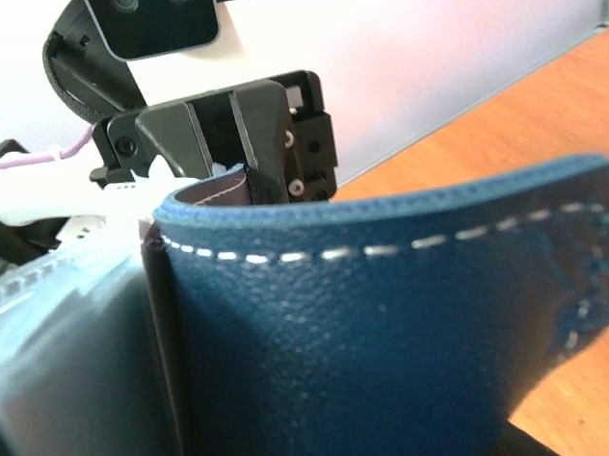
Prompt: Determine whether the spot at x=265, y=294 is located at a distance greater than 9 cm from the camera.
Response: no

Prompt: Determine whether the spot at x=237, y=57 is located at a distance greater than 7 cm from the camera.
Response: yes

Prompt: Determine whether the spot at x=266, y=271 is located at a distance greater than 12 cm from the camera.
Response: no

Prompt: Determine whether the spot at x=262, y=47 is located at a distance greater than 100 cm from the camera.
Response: no

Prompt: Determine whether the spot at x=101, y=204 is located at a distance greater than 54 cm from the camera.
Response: no

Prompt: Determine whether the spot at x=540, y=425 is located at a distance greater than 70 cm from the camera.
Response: no

